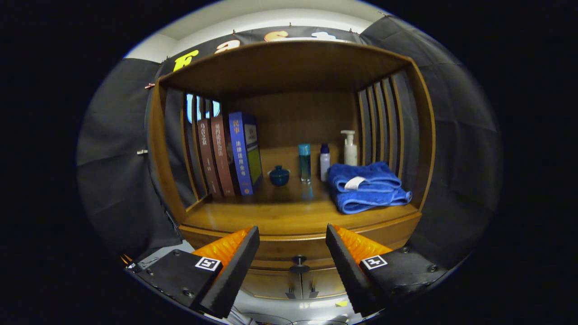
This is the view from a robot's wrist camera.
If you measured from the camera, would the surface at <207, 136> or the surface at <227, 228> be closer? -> The surface at <227, 228>
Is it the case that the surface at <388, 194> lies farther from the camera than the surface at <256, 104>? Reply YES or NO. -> NO
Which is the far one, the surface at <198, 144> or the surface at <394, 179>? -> The surface at <198, 144>
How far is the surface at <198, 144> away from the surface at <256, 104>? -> Approximately 28.8 centimeters
